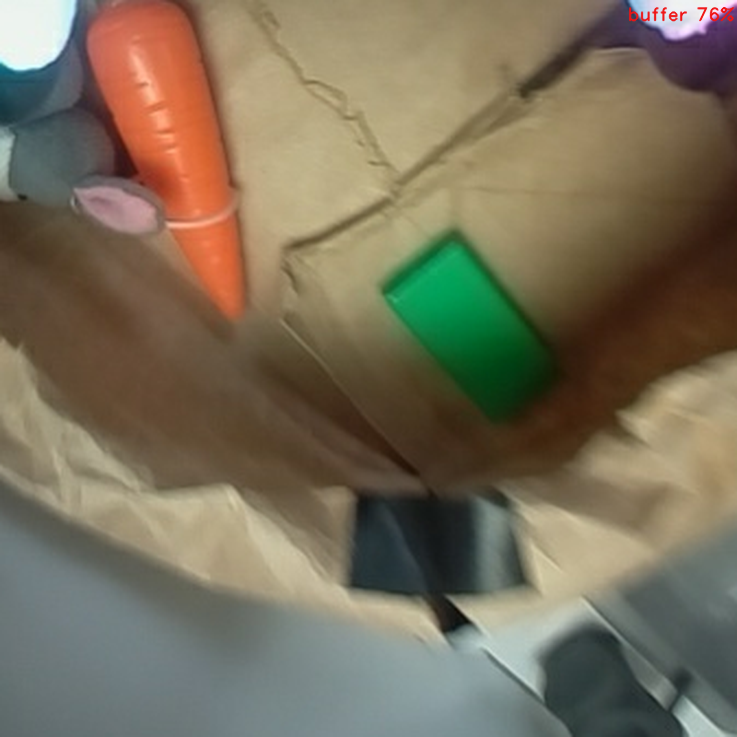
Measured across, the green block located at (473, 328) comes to 3.1 cm.
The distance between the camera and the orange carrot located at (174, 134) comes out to 19.6 cm.
